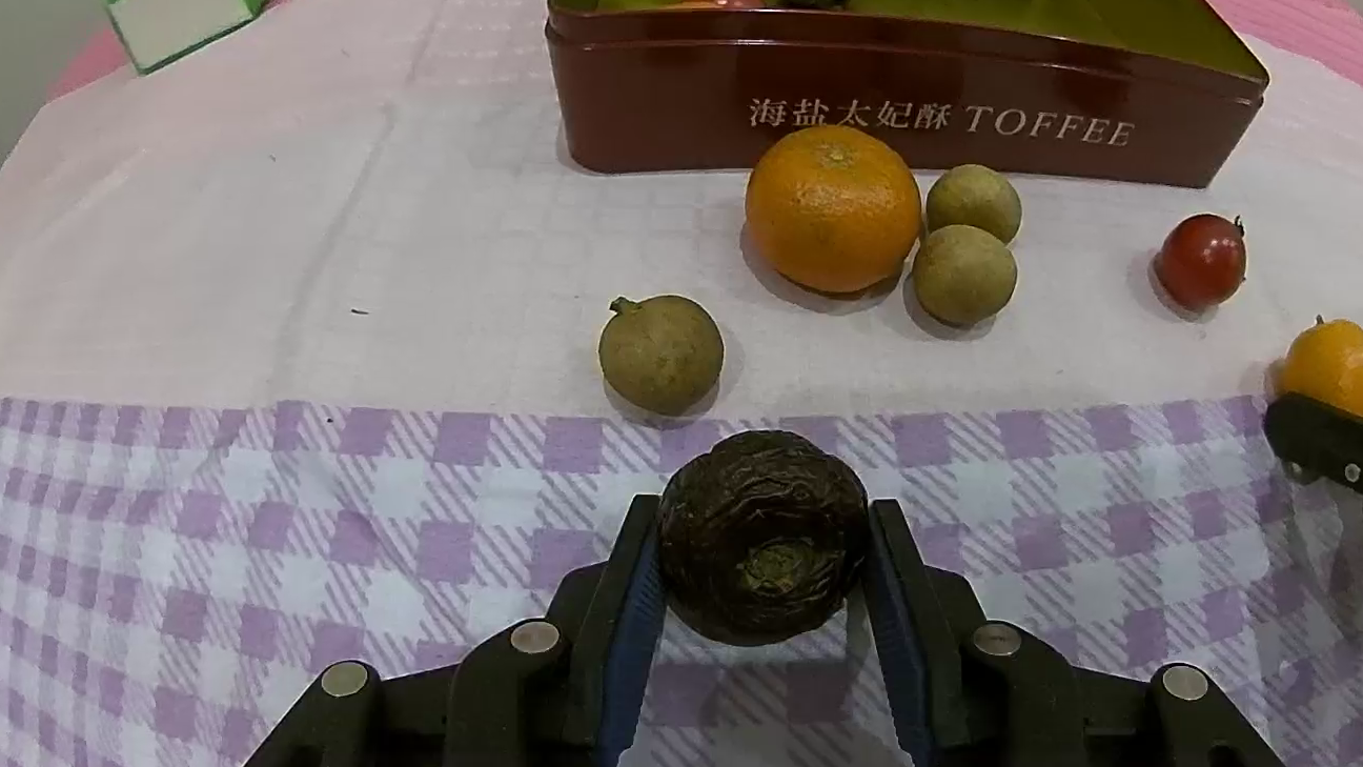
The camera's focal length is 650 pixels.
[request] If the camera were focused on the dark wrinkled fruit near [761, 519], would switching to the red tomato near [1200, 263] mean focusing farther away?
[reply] Yes.
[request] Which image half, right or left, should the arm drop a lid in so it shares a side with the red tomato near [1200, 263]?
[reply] Right.
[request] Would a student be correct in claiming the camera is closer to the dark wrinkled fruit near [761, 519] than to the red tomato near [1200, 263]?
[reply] Yes.
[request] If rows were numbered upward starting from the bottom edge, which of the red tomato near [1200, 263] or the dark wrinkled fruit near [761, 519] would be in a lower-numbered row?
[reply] The dark wrinkled fruit.
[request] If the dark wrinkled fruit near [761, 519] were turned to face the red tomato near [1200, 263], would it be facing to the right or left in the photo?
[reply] Right.
